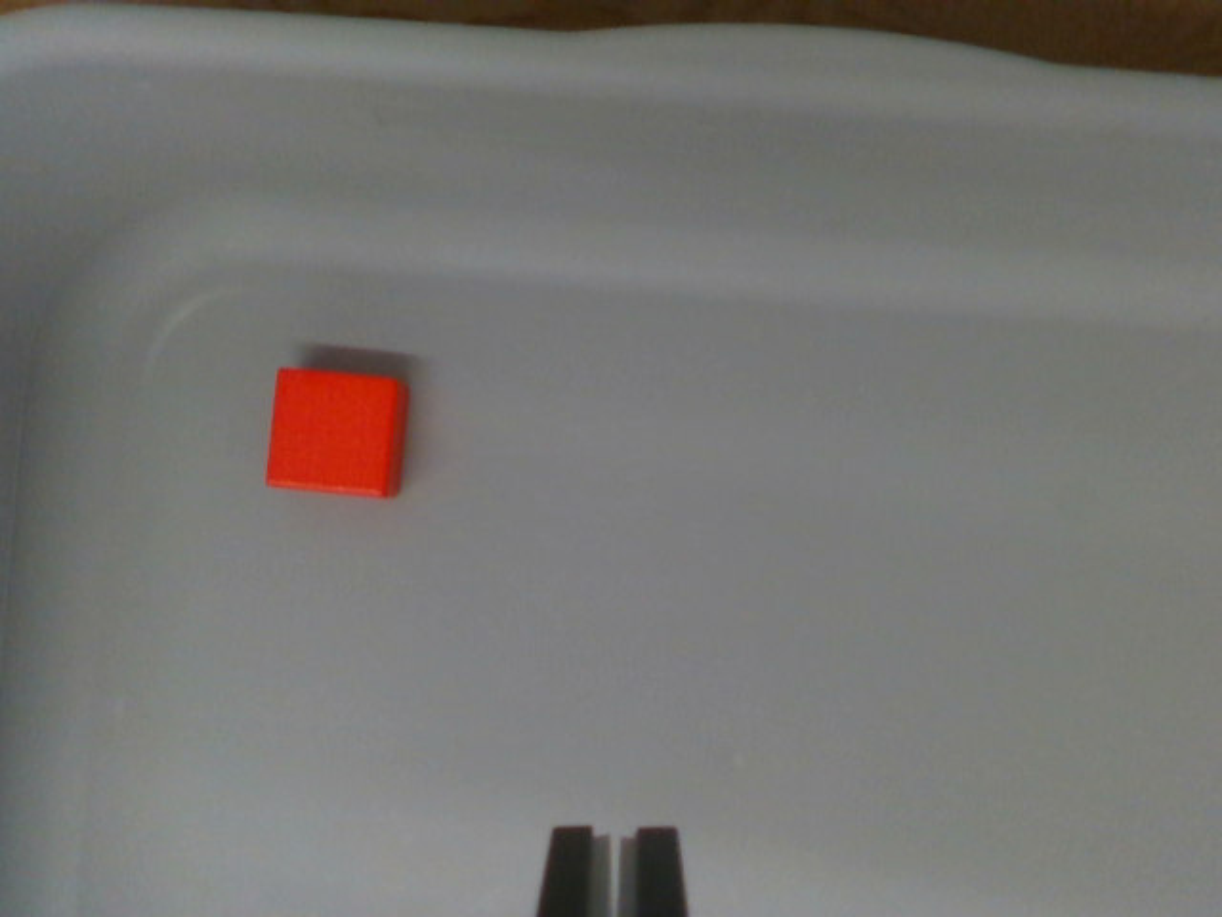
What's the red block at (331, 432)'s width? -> About 4.8 cm.
